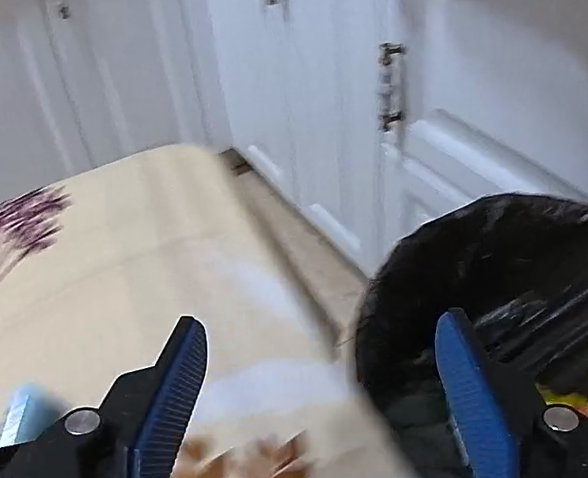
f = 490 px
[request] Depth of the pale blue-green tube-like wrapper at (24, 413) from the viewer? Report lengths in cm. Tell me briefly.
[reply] Estimated at 16.1 cm.
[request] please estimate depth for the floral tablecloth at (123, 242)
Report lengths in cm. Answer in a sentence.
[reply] I'd say 24.5 cm.
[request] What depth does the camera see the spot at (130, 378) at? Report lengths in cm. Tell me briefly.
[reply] Estimated at 9.3 cm.
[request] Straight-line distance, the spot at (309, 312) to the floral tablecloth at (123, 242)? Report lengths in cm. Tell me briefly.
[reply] ~10.8 cm
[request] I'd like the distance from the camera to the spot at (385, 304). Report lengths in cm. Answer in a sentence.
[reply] That's 31.1 cm.
